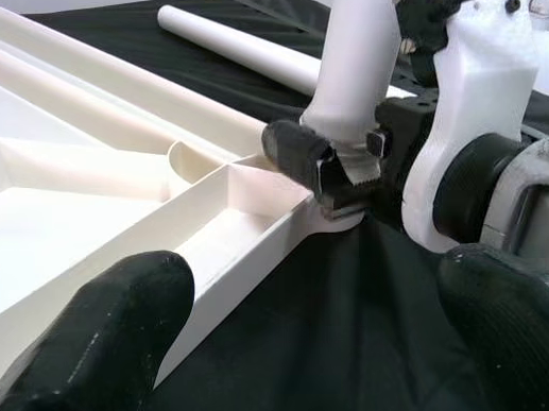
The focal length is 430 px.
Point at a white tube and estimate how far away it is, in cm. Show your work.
Location: (365, 79)
Endpoints: (323, 52), (392, 71)
Apparent size = √((392 - 323)² + (71 - 52)²) = 72 px
Actual size ≈ 4.3 cm
Distance = focal length · actual size / apparent size = 430 · 4.3 / 72 = 25.7 cm
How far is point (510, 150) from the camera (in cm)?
14.6
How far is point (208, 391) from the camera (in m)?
0.193
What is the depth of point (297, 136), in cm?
21.5
